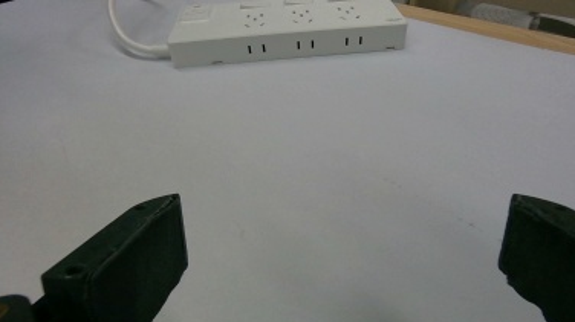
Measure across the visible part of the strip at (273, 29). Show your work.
Actual size ≈ 20.9 cm
Edge pixels: (169, 38), (402, 18)
Apparent size = √((402 - 169)² + (38 - 18)²) = 234 px
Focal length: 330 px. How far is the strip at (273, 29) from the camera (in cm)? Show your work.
Distance from the camera = focal length × actual size / apparent size = 330 × 20.9 / 234 = 29.5 cm
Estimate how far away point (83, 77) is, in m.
0.296
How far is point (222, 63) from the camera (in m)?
0.301
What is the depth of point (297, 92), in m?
0.265
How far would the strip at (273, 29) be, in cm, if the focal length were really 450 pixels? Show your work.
Distance from the camera = focal length × actual size / apparent size = 450 × 20.9 / 234 = 40.2 cm
